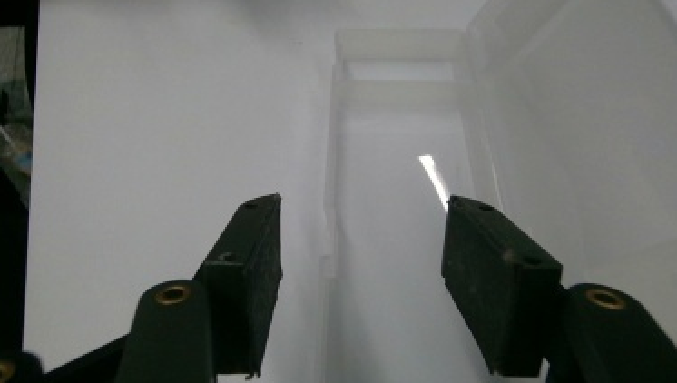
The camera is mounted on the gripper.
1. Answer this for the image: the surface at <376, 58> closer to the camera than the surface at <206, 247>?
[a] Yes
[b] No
[b]
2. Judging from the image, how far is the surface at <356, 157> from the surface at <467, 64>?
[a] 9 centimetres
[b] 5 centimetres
[a]
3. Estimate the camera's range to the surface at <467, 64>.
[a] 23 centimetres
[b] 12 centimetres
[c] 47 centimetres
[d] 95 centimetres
[a]
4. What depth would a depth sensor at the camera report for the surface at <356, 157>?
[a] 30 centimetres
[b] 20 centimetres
[b]
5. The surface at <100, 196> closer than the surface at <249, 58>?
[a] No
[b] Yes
[b]
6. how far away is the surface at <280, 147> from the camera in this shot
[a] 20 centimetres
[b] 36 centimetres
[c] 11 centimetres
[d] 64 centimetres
[a]
